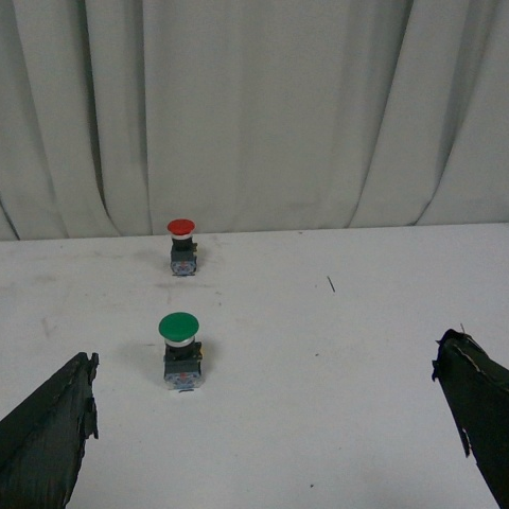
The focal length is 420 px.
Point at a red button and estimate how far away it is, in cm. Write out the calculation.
Location: (179, 227)
Opposite edges: (168, 227), (194, 227)
Size in pixels = 194 − 168 = 26 px
Physical size ≈ 3.7 cm
Depth = focal length × physical size / size in pixels = 420 × 3.7 / 26 = 59.8 cm
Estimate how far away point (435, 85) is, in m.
0.568
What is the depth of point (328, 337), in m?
0.492
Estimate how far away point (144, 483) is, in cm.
34.7
